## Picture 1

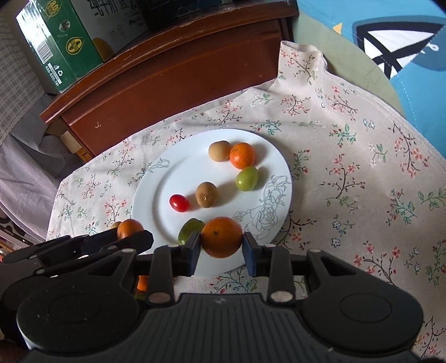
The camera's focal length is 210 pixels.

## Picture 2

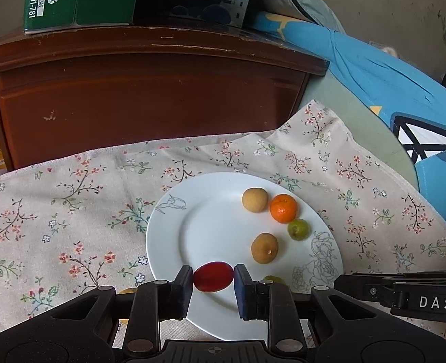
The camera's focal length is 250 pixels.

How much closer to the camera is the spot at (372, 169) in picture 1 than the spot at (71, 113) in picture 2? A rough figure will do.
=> 43 millimetres
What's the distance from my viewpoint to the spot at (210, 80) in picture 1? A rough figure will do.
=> Roughly 323 millimetres
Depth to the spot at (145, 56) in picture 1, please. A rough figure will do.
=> Roughly 251 millimetres
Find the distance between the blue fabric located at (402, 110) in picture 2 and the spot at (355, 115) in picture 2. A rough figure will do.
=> Roughly 81 millimetres
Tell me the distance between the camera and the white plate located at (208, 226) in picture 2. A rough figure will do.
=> Roughly 255 millimetres
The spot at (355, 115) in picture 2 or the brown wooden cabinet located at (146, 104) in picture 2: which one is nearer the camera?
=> The brown wooden cabinet located at (146, 104) in picture 2
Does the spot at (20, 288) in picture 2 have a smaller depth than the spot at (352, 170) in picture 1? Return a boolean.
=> True
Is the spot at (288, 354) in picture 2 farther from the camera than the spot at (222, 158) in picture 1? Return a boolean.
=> False
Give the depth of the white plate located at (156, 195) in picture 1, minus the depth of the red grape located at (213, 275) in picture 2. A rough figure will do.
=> 136 millimetres
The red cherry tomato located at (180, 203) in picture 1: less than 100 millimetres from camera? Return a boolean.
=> False
